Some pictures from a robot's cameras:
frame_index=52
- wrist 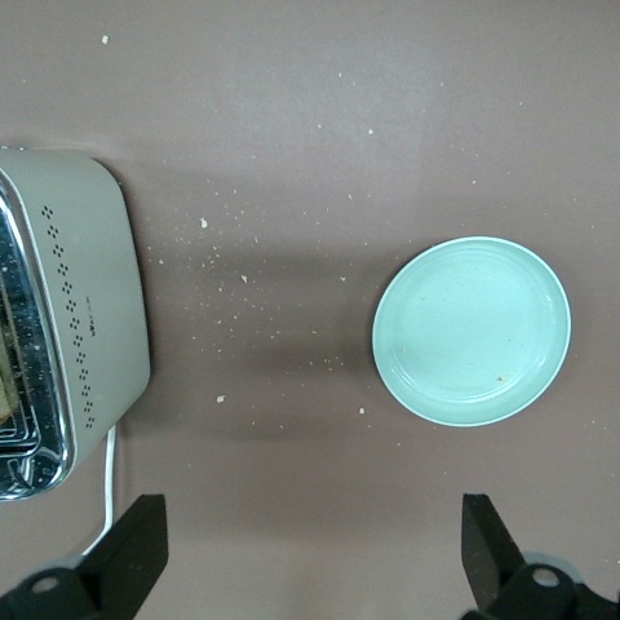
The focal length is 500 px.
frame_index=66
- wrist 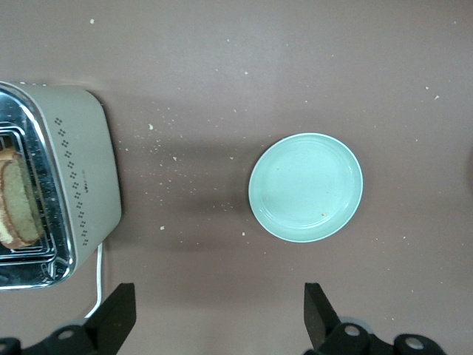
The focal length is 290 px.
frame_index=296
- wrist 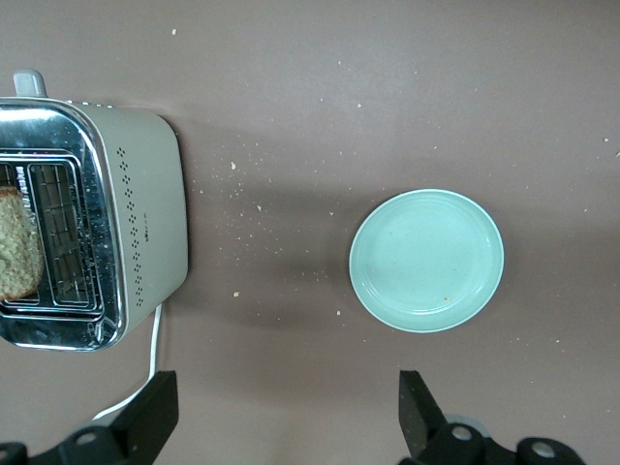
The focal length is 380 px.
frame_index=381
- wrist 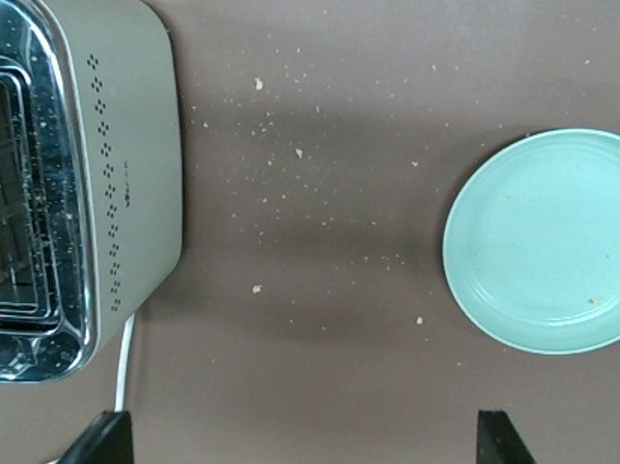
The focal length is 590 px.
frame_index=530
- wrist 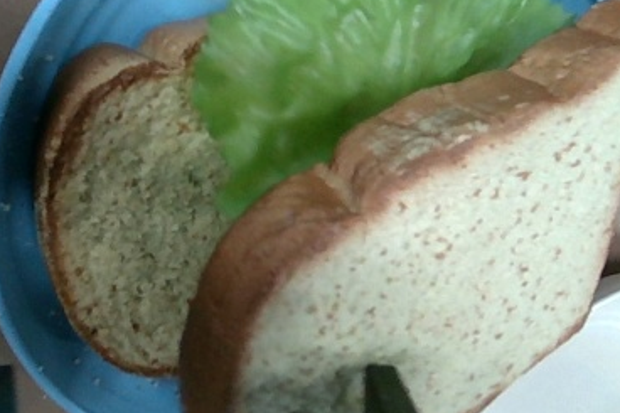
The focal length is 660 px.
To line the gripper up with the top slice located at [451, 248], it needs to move 2.1 in right.
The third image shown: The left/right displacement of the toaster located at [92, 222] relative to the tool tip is 7.6 in left.
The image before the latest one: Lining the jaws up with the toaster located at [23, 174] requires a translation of 6.7 in left and 2.5 in up.
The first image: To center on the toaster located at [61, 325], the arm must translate left.
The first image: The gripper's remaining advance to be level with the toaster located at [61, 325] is 7.1 in.
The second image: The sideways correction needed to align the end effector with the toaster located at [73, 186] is 7.6 in left.
